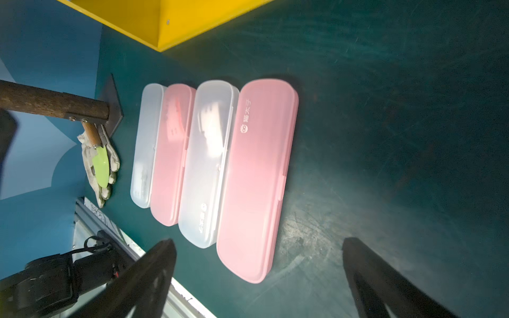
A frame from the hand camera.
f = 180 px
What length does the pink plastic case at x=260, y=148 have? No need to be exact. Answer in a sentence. Judging from the image, the pink plastic case at x=260, y=148 is about 22 cm long.
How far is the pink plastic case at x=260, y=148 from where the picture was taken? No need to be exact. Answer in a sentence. The pink plastic case at x=260, y=148 lies at roughly 21 cm from the camera.
